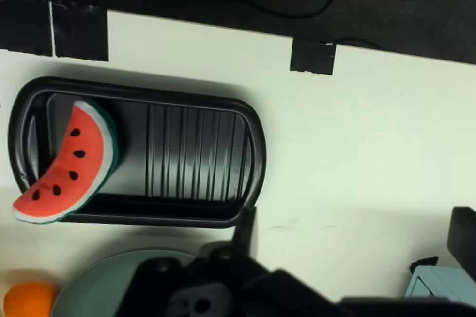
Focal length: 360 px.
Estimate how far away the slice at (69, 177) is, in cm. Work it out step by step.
Real size ≈ 12.4 cm
Edge pixels: (42, 223), (107, 114)
Size in the image = sqrt((107 - 42)^2 + (223 - 114)^2) = 127 px
Depth = focal length * real size / size in the image = 360 * 12.4 / 127 = 35.1 cm
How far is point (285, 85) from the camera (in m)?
0.398
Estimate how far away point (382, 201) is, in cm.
47.1
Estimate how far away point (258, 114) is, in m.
0.405
